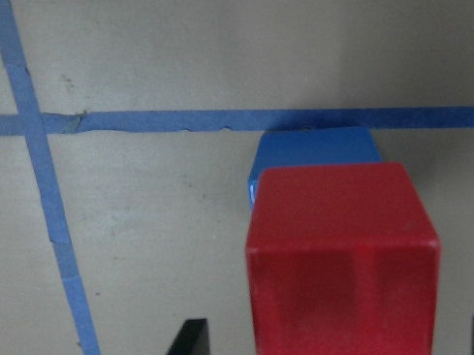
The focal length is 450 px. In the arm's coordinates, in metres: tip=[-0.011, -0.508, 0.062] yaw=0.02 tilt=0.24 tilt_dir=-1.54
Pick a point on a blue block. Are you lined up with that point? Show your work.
Blue block: pixel (344, 145)
Going straight down, the gripper lands at: (328, 236)
Offset right in the picture ≈ 0.005 m
Offset up in the picture ≈ 0.056 m
Picture right, in the arm's axes = (cos(yaw), sin(yaw)) = (cos(0.02), sin(0.02)) = (1.000, 0.020)
Picture up, in the arm's axes = (-sin(yaw), cos(yaw)) = (-0.020, 1.000)
Move = offset right × picture right + offset up × picture up = 0.005 × (1.000, 0.020) + 0.056 × (-0.020, 1.000) = (0.004, 0.056) m
Target = tip + move = (-0.011, -0.508) + (0.004, 0.056) = (-0.007, -0.452) m
Distance to move = √(0.004² + 0.056²) = 0.056 m
Lined up (within 0.02 m)? 0.056 ≥ 0.02, so no
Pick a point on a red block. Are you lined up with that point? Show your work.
Red block: pixel (344, 245)
Going straight down, the gripper lands at: (328, 236)
Offset right in the picture ≈ 0.000 m
Offset up in the picture ≈ 0.051 m
Picture right, in the arm's axes = (cos(yaw), sin(yaw)) = (cos(0.02), sin(0.02)) = (1.000, 0.020)
Picture up, in the arm's axes = (-sin(yaw), cos(yaw)) = (-0.020, 1.000)
Move = offset right × picture right + offset up × picture up = 0.000 × (1.000, 0.020) + 0.051 × (-0.020, 1.000) = (-0.001, 0.051) m
Target = tip + move = (-0.011, -0.508) + (-0.001, 0.051) = (-0.012, -0.457) m
Distance to move = √((-0.001)² + 0.051²) = 0.051 m
Lined up (within 0.02 m)? 0.051 ≥ 0.02, so no
